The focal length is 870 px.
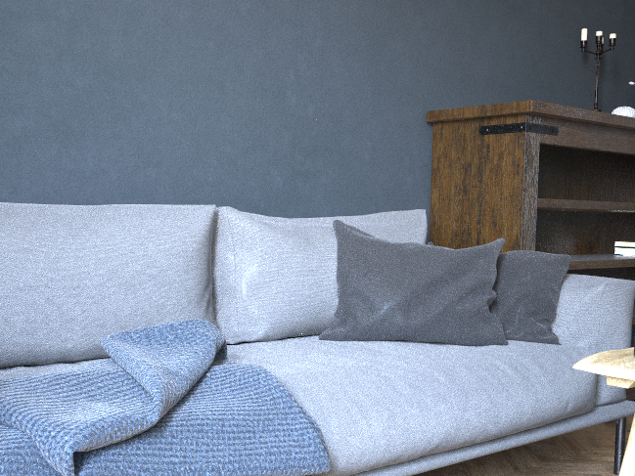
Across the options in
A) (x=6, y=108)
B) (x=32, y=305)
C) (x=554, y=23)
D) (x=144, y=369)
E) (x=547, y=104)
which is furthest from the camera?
(x=554, y=23)

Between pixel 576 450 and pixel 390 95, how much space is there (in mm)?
1399

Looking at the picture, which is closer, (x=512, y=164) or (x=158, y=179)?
(x=158, y=179)

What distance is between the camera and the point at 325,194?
3.01 meters

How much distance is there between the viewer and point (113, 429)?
1325mm

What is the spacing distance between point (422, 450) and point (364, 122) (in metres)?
1.52

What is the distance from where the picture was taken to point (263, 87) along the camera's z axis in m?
2.81

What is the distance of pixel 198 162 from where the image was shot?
8.64 feet

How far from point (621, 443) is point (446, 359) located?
80 centimetres

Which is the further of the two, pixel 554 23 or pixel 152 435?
pixel 554 23

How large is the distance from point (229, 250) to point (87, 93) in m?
0.58

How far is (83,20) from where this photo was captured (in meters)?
2.36

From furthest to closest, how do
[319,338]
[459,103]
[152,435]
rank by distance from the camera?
1. [459,103]
2. [319,338]
3. [152,435]

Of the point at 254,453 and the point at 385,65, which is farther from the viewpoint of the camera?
the point at 385,65

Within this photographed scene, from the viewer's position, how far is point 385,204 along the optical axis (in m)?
3.22

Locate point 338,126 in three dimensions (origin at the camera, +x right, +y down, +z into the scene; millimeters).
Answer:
(69, -384, 3041)

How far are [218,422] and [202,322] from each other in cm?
36

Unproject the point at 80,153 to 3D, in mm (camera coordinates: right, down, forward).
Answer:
(-650, -231, 2358)

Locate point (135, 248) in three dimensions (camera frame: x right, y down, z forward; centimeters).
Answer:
(-44, 3, 206)

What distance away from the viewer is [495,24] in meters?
3.65

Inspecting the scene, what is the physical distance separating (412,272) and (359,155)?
32.2 inches

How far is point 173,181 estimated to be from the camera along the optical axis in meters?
2.57

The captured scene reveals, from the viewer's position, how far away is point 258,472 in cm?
149
